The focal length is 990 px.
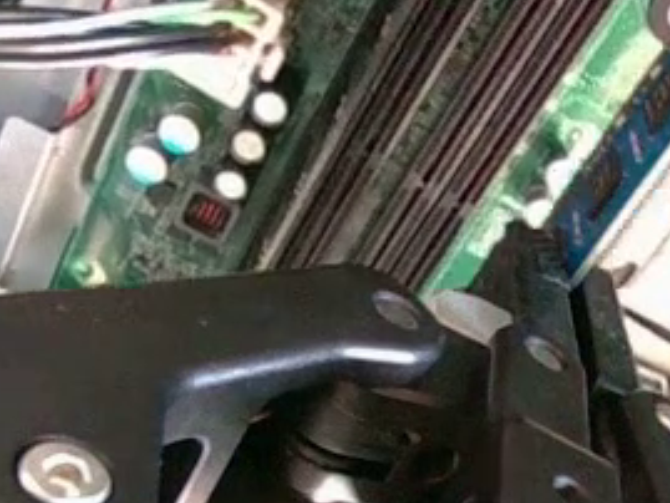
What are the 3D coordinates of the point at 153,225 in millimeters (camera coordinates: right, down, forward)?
(-37, -5, 216)

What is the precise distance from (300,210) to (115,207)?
0.042m

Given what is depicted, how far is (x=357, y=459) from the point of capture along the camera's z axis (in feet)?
0.373

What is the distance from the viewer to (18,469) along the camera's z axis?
75mm

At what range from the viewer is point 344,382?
109 millimetres

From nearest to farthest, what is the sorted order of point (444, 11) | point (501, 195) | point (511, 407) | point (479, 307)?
point (511, 407) < point (479, 307) < point (444, 11) < point (501, 195)

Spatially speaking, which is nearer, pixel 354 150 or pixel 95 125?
pixel 354 150

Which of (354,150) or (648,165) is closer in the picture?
(648,165)

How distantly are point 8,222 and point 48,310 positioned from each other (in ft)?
0.466

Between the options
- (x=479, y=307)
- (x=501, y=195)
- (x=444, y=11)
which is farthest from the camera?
(x=501, y=195)

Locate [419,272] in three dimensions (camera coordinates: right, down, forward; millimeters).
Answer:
(18, 5, 205)

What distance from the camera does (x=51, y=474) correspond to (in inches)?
2.96

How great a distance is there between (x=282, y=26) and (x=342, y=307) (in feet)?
0.237

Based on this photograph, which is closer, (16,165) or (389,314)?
(389,314)

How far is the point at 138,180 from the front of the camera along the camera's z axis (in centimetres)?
21.0

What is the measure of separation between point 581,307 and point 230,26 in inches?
2.83

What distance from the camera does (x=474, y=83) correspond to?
0.186m

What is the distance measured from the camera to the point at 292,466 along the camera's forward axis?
0.373 ft

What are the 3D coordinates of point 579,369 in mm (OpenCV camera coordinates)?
(31, 15, 123)

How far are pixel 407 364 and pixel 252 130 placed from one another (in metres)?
0.091

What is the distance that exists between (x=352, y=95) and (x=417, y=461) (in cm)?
9.2

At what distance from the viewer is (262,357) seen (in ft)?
0.327

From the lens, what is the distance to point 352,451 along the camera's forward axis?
11.3 centimetres
